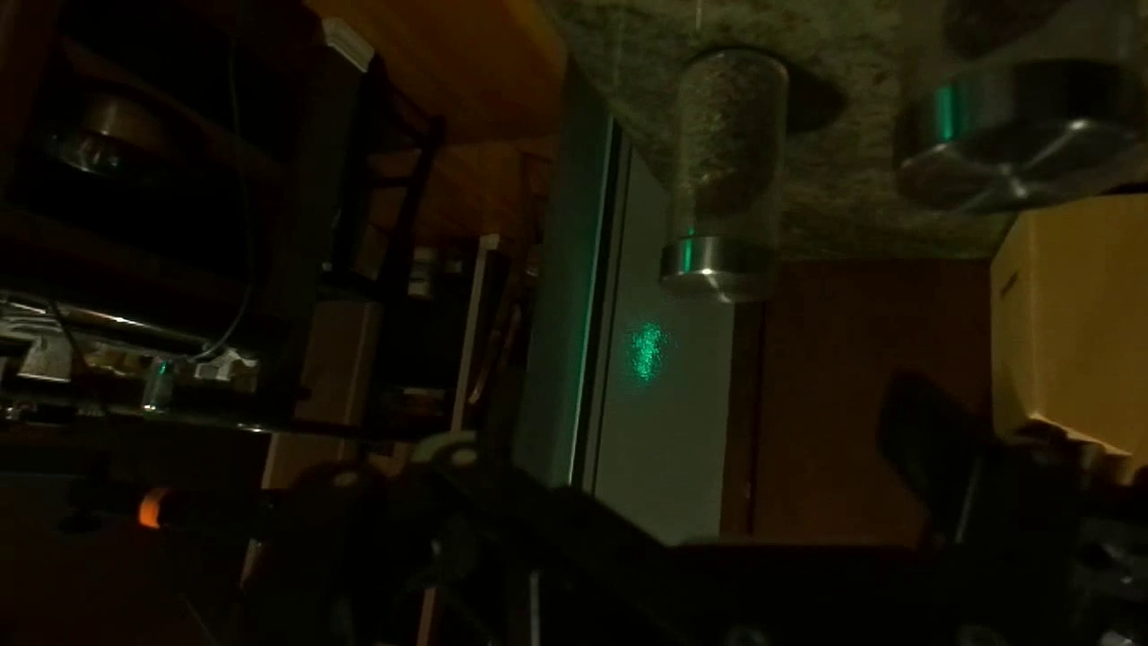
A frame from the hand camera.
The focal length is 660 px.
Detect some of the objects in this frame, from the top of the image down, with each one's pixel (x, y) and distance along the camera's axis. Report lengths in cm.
- glass jar: [724, 227]; 23.1 cm
- cardboard box: [1069, 283]; 32.8 cm

